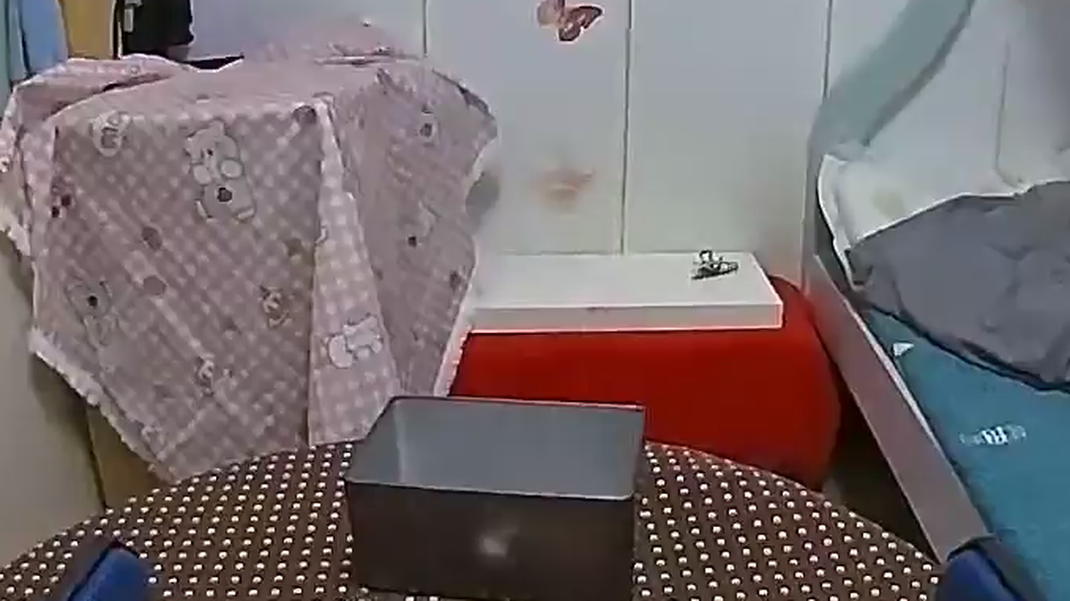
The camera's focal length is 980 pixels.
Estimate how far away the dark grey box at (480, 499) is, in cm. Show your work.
Real size ≈ 14.0 cm
Edges: (346, 492), (635, 509)
Size in the image = √((635 − 346)² + (509 − 492)²) = 289 px
Depth = focal length × real size ÷ size in the image = 980 × 14.0 ÷ 289 = 47.5 cm
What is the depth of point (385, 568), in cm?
47.7
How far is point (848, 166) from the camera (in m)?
1.847
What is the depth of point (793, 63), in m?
1.852
